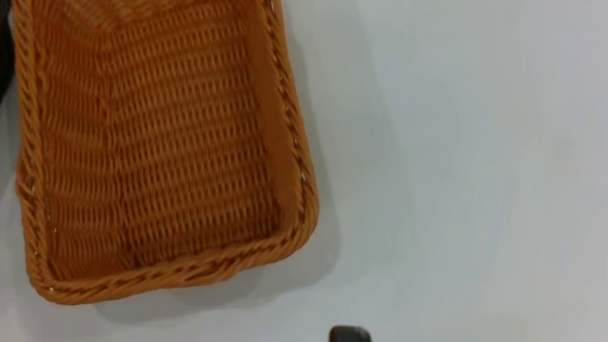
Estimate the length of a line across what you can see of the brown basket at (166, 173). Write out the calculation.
Actual size ~ 19.9 cm
Edges: (21, 123), (294, 87)
Apparent size = sqrt((294 - 21)**2 + (123 - 87)**2) = 275 px
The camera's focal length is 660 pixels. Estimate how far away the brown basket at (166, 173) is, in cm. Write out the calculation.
Depth = focal length * actual size / apparent size = 660 * 19.9 / 275 = 47.8 cm
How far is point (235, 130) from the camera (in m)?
0.52
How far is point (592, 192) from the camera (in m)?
0.47
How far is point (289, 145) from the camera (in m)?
0.42
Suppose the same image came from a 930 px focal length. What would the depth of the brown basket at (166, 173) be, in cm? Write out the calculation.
Depth = focal length * actual size / apparent size = 930 * 19.9 / 275 = 67.3 cm
